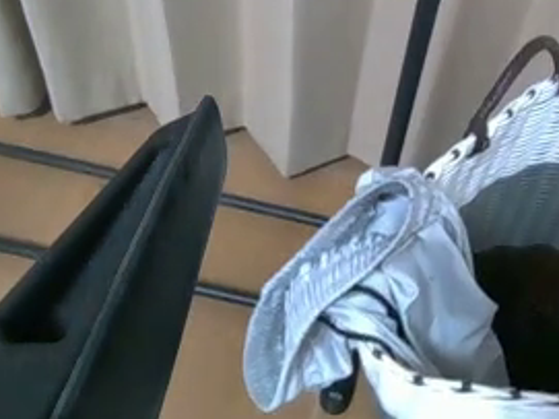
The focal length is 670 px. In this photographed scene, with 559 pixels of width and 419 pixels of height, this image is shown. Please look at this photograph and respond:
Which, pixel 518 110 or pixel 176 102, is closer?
pixel 518 110

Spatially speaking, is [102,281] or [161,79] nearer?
[102,281]

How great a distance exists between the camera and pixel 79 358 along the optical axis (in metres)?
0.131

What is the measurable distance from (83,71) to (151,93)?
102 mm

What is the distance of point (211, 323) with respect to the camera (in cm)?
95.7

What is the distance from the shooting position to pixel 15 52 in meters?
1.095

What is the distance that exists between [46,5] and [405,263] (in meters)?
0.676

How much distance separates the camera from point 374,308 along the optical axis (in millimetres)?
505

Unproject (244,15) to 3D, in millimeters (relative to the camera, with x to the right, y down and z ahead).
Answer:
(-46, -266, 941)

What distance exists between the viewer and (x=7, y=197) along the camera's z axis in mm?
1055

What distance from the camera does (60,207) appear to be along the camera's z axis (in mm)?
1047

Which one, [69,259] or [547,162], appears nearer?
[69,259]

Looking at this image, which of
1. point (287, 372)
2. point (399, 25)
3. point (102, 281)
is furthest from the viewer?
point (399, 25)

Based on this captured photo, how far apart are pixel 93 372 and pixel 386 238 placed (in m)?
0.388

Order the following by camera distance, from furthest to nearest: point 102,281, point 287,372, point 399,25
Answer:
1. point 399,25
2. point 287,372
3. point 102,281

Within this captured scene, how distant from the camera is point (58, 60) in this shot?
3.426 ft

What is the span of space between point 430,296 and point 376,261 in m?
0.078

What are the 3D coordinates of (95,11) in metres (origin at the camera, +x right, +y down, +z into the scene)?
(-0.243, -0.270, 0.970)

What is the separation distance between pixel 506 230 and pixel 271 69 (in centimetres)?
40.1

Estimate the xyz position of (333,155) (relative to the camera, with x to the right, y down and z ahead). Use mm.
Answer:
(89, -86, 1093)

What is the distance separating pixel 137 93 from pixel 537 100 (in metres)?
0.684

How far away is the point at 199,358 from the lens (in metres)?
0.933

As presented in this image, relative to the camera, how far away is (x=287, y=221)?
1.048 m
